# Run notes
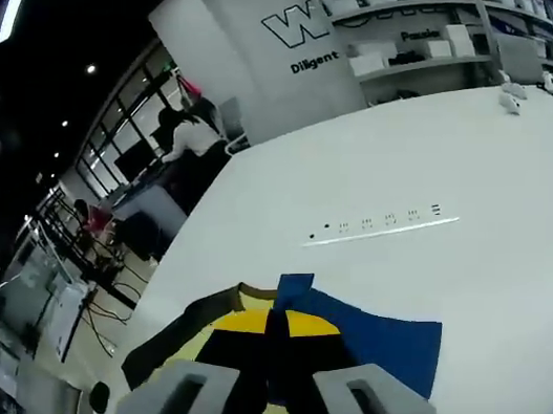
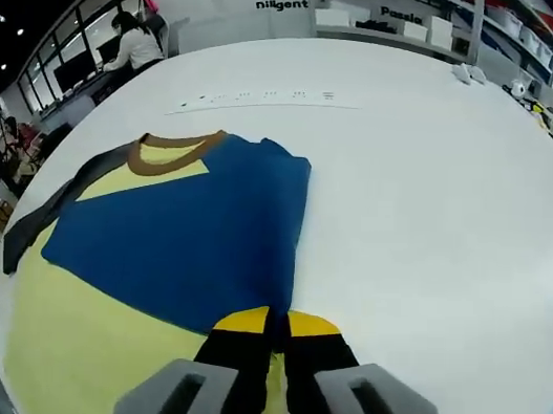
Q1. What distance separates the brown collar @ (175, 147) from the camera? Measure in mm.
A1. 232

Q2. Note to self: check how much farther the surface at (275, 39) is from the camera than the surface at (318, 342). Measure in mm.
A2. 584

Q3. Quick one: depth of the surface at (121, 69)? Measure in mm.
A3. 1376

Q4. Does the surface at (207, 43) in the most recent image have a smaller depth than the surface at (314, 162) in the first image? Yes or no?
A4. No.

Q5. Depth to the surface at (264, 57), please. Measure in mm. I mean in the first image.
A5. 2024

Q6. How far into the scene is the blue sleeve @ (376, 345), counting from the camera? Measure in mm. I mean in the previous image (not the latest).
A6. 193

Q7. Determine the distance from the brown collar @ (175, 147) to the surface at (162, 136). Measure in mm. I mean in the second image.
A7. 58

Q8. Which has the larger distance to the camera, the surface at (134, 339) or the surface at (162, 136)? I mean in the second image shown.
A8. surface at (162, 136)

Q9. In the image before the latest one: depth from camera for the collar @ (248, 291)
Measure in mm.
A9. 363

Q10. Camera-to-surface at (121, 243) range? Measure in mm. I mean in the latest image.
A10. 150

